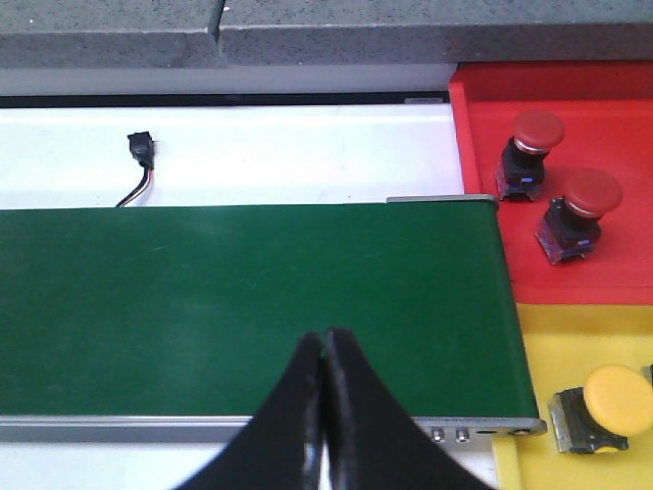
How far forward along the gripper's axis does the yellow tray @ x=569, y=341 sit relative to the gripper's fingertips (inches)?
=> About 8.6 in
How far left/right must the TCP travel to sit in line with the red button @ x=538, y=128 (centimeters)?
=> Right 15.6 cm
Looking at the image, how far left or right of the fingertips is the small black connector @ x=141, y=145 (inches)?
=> Left 7.0 in
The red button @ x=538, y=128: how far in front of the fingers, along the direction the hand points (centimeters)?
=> About 28.5 cm
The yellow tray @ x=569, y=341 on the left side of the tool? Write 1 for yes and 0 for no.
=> 0
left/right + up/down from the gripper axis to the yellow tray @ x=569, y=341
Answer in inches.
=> Right 6.8 in; down 5.1 in
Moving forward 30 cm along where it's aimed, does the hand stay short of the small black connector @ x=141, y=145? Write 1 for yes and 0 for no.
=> 1
